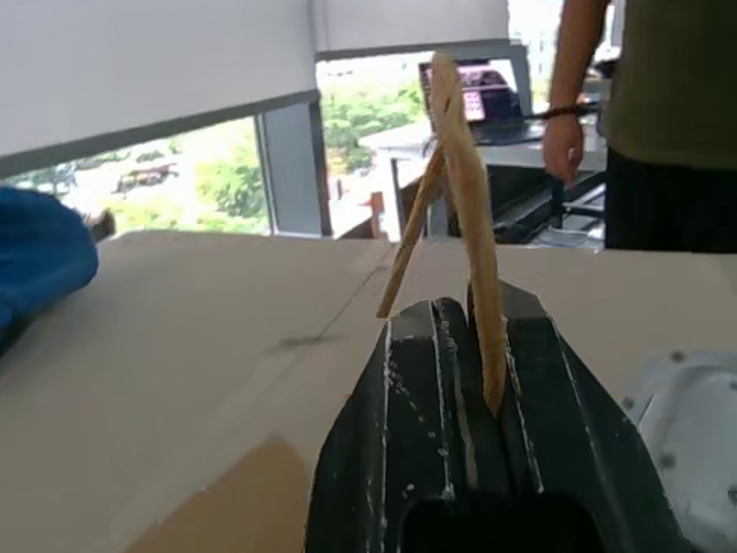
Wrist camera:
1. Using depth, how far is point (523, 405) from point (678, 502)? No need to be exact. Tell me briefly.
Somewhere around 13 centimetres.
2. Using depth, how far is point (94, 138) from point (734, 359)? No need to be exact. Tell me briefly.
Somewhere around 103 centimetres.
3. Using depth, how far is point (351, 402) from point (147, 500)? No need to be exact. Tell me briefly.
Somewhere around 32 centimetres.
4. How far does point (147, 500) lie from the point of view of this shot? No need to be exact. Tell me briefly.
34 centimetres from the camera.
